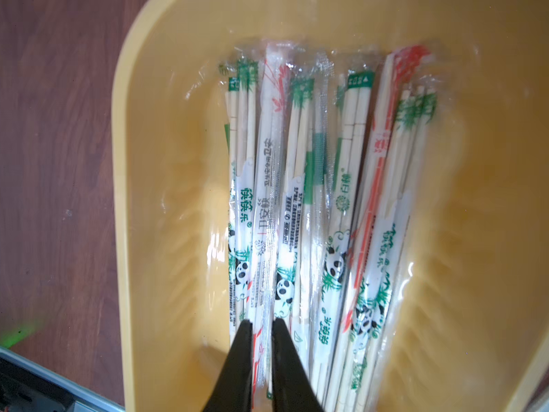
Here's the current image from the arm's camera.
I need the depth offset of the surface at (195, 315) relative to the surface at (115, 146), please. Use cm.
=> 8
